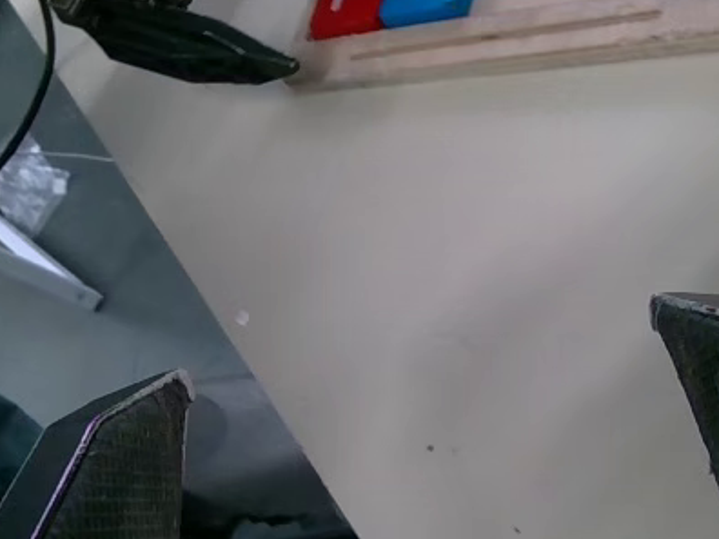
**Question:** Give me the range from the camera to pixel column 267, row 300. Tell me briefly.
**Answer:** In camera coordinates, pixel column 267, row 300 has a depth of 236 millimeters.

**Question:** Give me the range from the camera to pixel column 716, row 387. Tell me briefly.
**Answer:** In camera coordinates, pixel column 716, row 387 has a depth of 85 millimeters.

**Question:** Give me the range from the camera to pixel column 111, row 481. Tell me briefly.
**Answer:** In camera coordinates, pixel column 111, row 481 has a depth of 76 millimeters.

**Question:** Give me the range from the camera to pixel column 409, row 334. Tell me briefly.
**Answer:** In camera coordinates, pixel column 409, row 334 has a depth of 206 millimeters.

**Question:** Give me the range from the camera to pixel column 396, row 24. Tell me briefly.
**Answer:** In camera coordinates, pixel column 396, row 24 has a depth of 260 millimeters.

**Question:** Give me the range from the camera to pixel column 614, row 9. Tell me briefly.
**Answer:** In camera coordinates, pixel column 614, row 9 has a depth of 213 millimeters.

